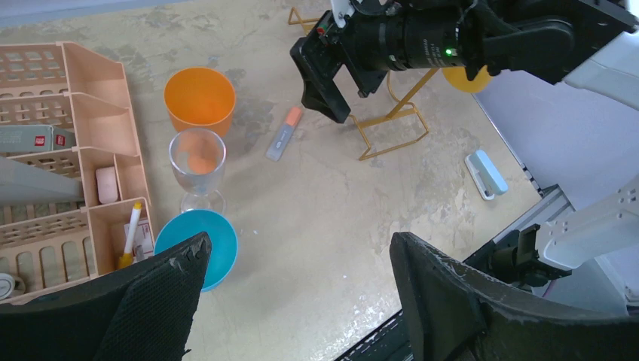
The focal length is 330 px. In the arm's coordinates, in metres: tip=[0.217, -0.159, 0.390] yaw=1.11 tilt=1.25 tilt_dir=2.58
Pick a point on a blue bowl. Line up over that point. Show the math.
Blue bowl: pixel (196, 221)
Spot straight below the gripper: (242, 295)
Gap right in the picture: about -0.067 m
Gap up in the picture: about 0.064 m
Picture right, in the arm's axes = (cos(yaw), sin(yaw)) = (cos(1.11), sin(1.11)) = (0.445, 0.896)
Picture up, in the arm's axes = (-sin(yaw), cos(yaw)) = (-0.896, 0.445)
Move = gap right * picture right + gap up * picture up = -0.067 * (0.445, 0.896) + 0.064 * (-0.896, 0.445) = (-0.087, -0.032) m
Target = tip + move = (0.217, -0.159) + (-0.087, -0.032) = (0.130, -0.191) m
Length of the move = sqrt((-0.087)^2 + (-0.032)^2) = 0.093 m
Lined up before the move (within 0.02 m)? 0.093 >= 0.02, so no
